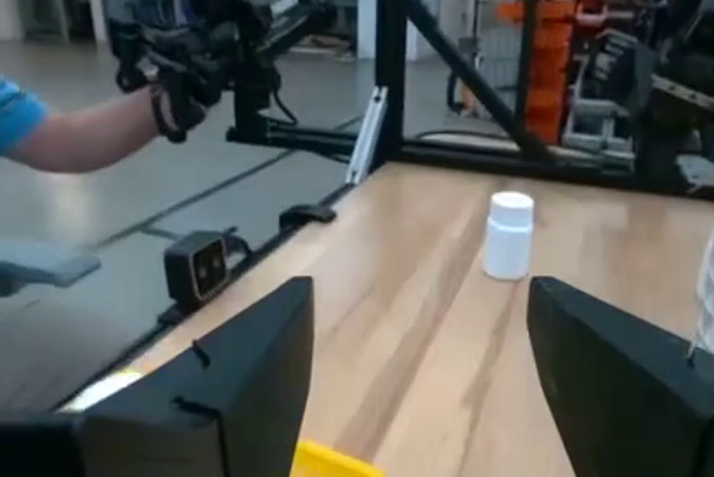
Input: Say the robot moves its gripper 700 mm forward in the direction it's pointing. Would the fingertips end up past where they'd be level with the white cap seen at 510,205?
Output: yes
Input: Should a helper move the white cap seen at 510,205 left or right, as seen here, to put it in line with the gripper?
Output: left
